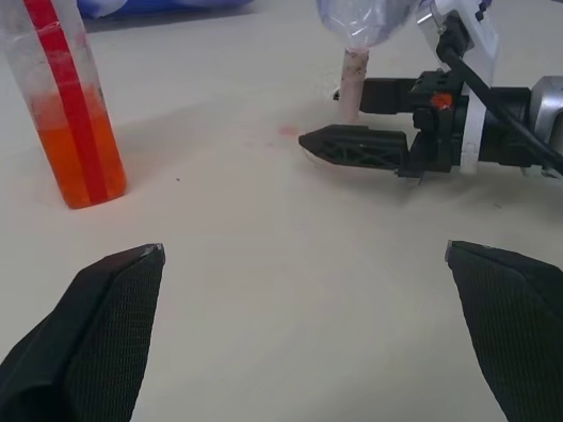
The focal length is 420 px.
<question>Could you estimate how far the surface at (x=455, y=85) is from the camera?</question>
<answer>Somewhere near 9.7 inches.</answer>
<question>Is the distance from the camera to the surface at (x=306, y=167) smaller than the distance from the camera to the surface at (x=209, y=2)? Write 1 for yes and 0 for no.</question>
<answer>1</answer>
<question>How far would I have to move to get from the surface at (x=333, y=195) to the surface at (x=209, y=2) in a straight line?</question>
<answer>The distance is about 15.5 inches.</answer>
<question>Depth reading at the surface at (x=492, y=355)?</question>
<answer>It's 3.3 inches away.</answer>
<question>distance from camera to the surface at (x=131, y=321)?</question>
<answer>3.1 inches, roughly.</answer>
